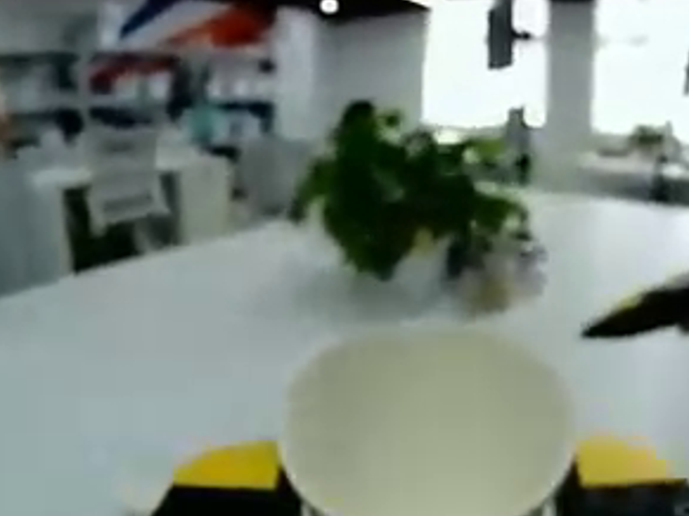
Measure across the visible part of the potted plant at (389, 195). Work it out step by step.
Physical size ≈ 37.8 cm
Edge pixels: (307, 171), (525, 235)
Size in the image = √((525 − 307)² + (235 − 171)²) = 227 px
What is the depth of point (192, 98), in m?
3.651
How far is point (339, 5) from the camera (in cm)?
624.2
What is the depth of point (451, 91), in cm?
567.9
